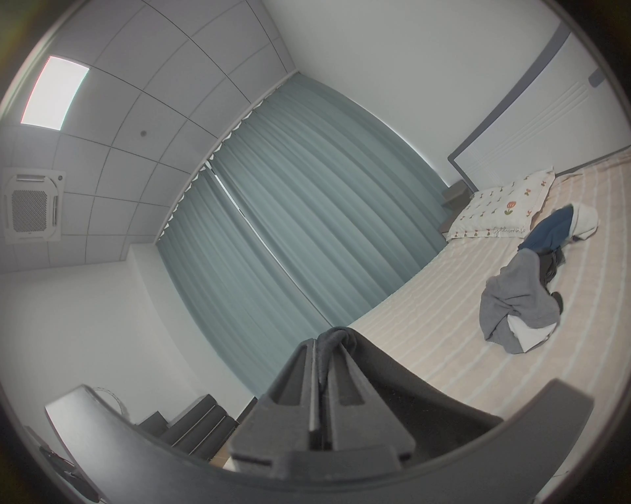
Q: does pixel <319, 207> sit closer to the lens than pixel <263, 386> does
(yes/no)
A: yes
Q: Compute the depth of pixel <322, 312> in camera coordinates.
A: 1.58 m
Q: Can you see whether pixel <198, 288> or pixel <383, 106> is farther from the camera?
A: pixel <198, 288>
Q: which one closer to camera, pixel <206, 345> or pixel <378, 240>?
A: pixel <378, 240>
